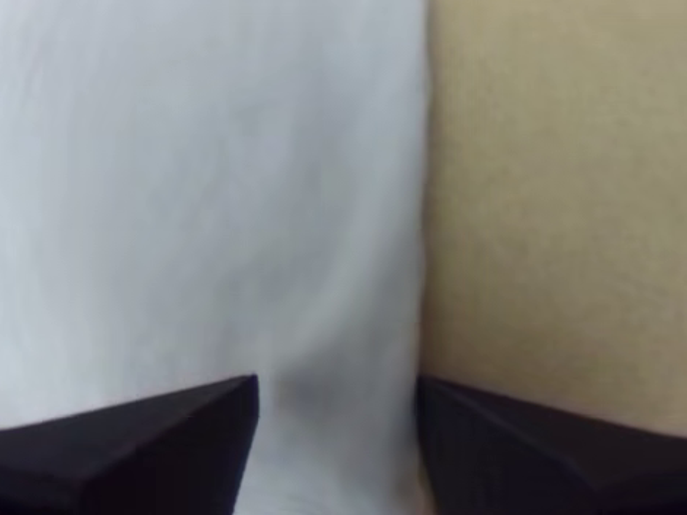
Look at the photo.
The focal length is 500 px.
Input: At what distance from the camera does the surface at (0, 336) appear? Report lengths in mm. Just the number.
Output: 147
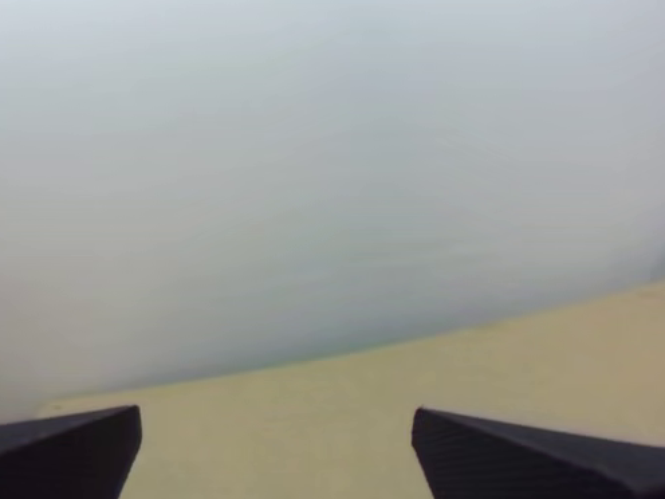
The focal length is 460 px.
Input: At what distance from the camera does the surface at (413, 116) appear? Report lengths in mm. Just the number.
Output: 613
